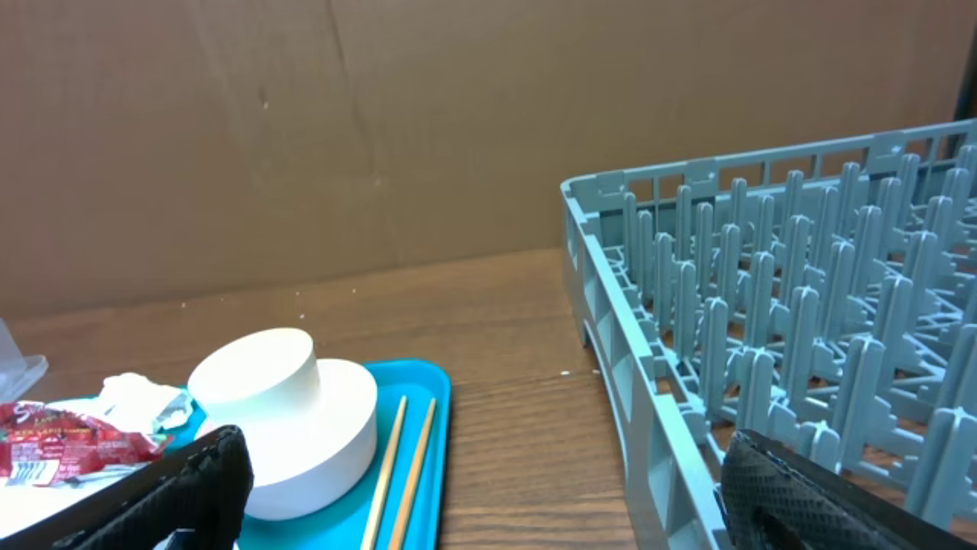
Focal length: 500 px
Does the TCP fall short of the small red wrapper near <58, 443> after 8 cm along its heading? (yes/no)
Yes.
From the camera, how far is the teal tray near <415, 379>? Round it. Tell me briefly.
The teal tray near <415, 379> sits about 41 cm away.
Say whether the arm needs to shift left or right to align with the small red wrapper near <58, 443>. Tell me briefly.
It's left for the small red wrapper near <58, 443>.
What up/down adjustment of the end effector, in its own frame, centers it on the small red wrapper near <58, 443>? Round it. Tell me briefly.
It's 19 cm down.
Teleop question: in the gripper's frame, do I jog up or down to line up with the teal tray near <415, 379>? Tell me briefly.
You'd move down.
